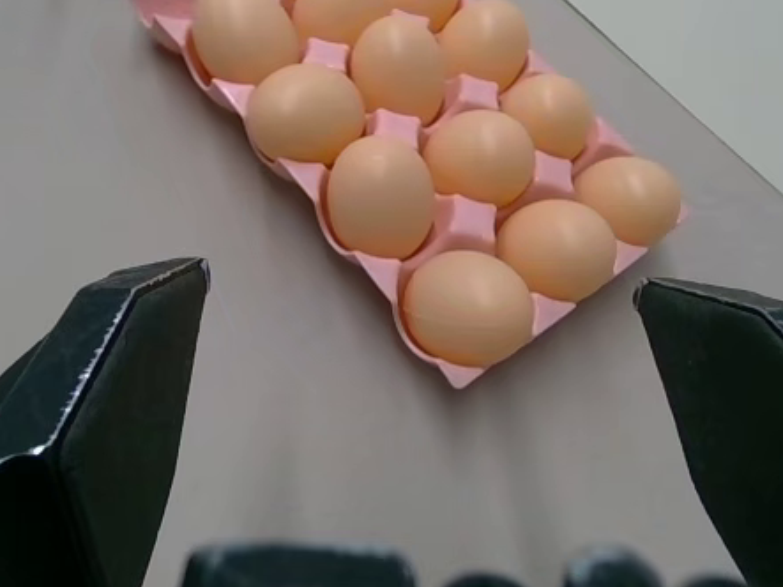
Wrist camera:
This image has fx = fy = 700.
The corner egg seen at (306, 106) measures 1.7 inches across.
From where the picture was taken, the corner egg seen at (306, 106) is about 9.8 inches away.
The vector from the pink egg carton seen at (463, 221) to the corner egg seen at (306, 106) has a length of 2.7 inches.
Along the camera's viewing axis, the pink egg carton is 9.9 inches out.
